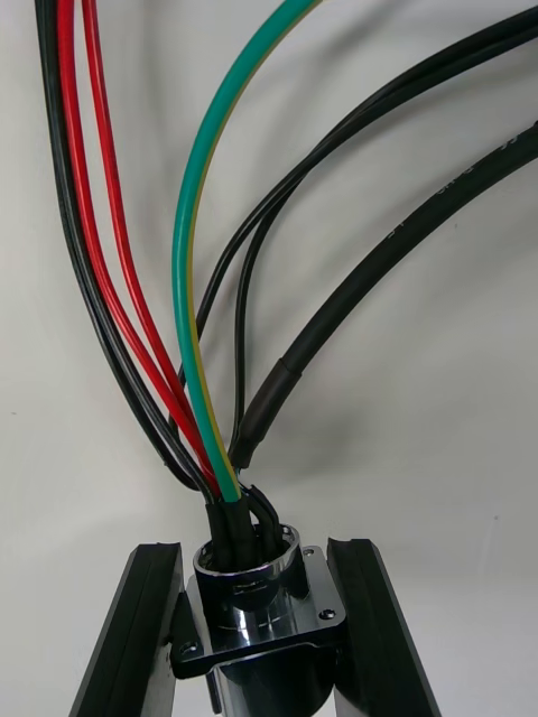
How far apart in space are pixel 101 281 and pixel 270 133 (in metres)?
0.04

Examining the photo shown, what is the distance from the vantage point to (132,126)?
89mm

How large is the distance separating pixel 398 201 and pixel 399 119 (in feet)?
0.05

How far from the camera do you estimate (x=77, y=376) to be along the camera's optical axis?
4.23 inches

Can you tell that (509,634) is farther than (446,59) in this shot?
Yes

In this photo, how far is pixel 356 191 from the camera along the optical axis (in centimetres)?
8.9

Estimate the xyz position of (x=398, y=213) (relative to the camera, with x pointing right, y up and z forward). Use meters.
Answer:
(0.027, 0.030, 0.090)

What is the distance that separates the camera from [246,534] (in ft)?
0.30

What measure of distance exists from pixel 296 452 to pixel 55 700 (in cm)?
12.6

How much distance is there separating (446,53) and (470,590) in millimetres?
129

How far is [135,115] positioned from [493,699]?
0.19 metres

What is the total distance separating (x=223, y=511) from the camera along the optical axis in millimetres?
93

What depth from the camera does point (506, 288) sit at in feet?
0.31

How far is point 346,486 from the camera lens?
112mm

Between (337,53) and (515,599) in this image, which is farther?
(515,599)

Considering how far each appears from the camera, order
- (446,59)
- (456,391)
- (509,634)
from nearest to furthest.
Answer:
1. (446,59)
2. (456,391)
3. (509,634)

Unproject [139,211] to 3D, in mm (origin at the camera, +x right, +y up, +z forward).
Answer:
(-27, 31, 94)

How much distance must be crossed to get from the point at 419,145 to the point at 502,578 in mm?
112

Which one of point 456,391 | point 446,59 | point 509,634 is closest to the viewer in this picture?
point 446,59

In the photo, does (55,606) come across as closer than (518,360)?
No

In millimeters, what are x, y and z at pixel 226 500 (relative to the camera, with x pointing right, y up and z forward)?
(-8, -30, 92)

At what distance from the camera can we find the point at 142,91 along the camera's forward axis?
3.41 inches

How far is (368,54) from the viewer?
0.08 metres
